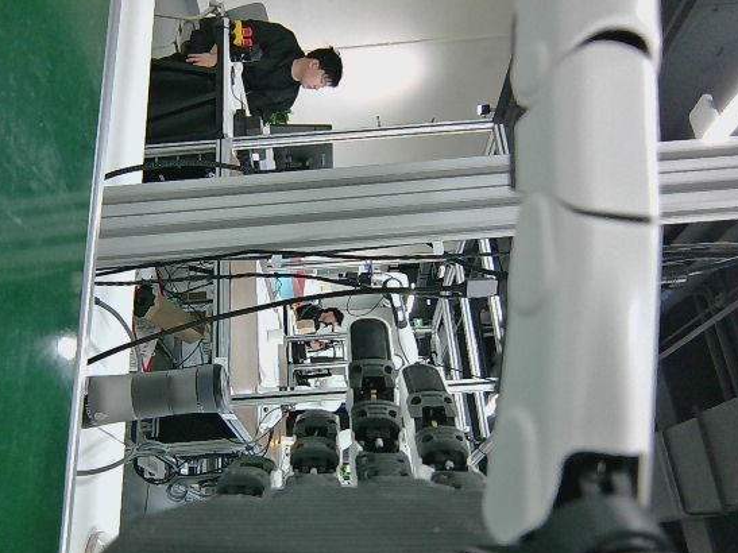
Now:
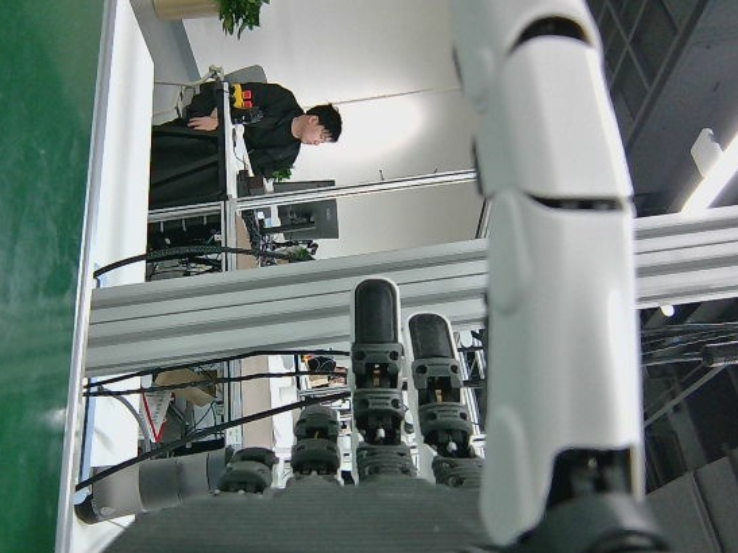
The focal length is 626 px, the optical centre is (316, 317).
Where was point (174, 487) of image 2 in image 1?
[164, 396]
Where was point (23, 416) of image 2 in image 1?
[58, 256]
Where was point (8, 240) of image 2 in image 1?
[48, 106]
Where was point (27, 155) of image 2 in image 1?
[62, 37]
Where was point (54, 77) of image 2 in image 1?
out of view
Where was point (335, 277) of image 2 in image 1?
[326, 184]
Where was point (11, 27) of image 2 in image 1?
out of view
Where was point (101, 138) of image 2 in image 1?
[119, 37]
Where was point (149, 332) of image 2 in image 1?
[154, 227]
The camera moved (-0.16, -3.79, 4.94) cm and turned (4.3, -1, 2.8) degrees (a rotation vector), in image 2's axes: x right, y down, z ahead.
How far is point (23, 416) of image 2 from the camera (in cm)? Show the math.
In image 1: (58, 256)
Lens distortion: small
Without the rotation = (58, 256) rotated by (-4.3, 1, -2.8) degrees = (70, 316)
Parallax in y = 316 - 416 = -100 px
Pixels from centre = 316 - 317 = -1 px
Depth = (focal length × move down - pixels from centre × move ahead) / parallax = (626 × (-3.79) - (-1) × 4.94) / (-100) = (-2372.54 - (-4.94)) / (-100) = -2367.6 / (-100) = 23.7 cm
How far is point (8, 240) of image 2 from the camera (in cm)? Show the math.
In image 1: (48, 106)
Lens distortion: small
Without the rotation = (48, 106) rotated by (-4.3, 1, -2.8) degrees = (58, 171)
Parallax in y = 171 - 240 = -69 px
Pixels from centre = 171 - 317 = -146 px
Depth = (focal length × move down - pixels from centre × move ahead) / parallax = (626 × (-3.79) - (-146) × 4.94) / (-69) = (-2372.54 - (-721.24)) / (-69) = -1651.3 / (-69) = 23.9 cm
